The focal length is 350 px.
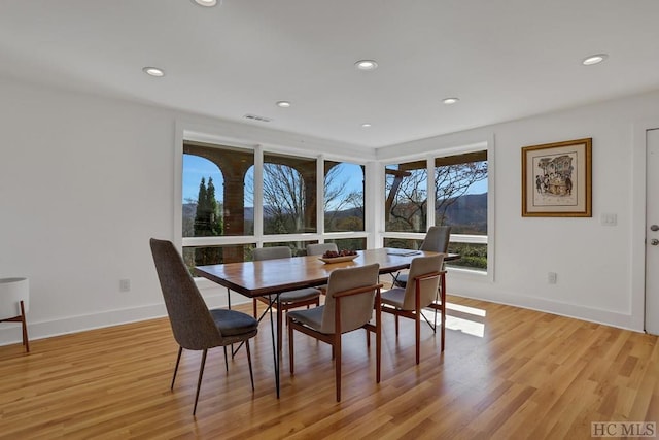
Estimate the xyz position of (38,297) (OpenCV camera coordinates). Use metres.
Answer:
(-2.69, 0.71, 3.20)

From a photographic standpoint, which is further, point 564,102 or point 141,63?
point 564,102

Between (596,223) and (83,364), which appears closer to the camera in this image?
(83,364)

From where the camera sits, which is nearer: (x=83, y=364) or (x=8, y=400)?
(x=8, y=400)

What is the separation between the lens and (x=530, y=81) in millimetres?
3010

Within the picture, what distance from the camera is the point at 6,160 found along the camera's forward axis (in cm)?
304

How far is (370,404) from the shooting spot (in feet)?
6.91

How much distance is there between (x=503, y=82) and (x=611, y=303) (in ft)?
8.37

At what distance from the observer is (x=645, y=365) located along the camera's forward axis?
2619mm

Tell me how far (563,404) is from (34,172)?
4.53 metres

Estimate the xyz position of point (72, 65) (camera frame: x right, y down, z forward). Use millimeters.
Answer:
(-2006, -1206, 2703)

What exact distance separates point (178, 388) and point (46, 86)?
2.95 metres

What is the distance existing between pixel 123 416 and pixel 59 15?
2.35 meters

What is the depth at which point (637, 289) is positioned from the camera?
3.41 m

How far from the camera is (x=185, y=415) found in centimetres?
198

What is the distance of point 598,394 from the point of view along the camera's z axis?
221cm

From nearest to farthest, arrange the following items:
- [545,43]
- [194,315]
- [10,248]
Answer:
[194,315] < [545,43] < [10,248]

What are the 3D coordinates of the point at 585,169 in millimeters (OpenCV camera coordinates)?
(2756, -543, 3729)

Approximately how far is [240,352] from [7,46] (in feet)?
9.18

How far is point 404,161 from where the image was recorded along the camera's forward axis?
5.88 m

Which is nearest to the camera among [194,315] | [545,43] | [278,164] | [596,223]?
[194,315]

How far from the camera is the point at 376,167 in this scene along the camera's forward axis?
6180 mm

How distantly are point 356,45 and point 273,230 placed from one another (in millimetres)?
3097
